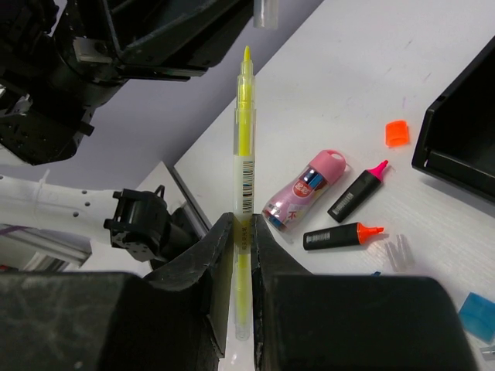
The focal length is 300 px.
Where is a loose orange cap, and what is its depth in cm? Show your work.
Pixel: (396, 134)
Edges: (395, 121), (397, 147)
Size in pixels = √((397 - 395)² + (147 - 121)²) = 26 px
True size ≈ 3.5 cm
Depth = focal length × true size / size in pixels = 300 × 3.5 / 26 = 40.4 cm
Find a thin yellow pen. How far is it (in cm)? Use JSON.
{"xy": [245, 154], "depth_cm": 13.6}
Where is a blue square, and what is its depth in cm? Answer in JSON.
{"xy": [476, 313], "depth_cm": 25.5}
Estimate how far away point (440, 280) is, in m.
0.291
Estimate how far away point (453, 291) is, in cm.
28.0
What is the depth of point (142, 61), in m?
0.155
